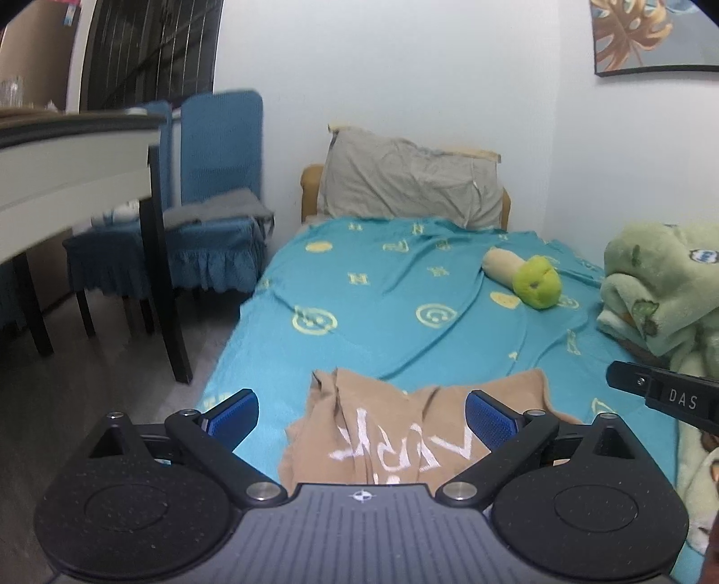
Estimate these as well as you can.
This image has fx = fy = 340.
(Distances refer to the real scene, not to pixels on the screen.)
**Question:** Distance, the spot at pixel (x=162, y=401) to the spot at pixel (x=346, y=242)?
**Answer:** About 707 millimeters.

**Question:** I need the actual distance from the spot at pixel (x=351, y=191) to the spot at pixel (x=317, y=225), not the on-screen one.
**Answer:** About 252 millimeters.

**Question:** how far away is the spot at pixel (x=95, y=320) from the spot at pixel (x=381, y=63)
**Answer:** About 1645 millimeters.

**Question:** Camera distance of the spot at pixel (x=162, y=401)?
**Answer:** About 839 millimeters.

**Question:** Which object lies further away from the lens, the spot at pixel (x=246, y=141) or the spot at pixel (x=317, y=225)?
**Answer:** The spot at pixel (x=246, y=141).

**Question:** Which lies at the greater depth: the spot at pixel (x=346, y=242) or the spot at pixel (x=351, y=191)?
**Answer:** The spot at pixel (x=351, y=191).

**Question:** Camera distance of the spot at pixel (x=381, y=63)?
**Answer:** About 1071 millimeters.

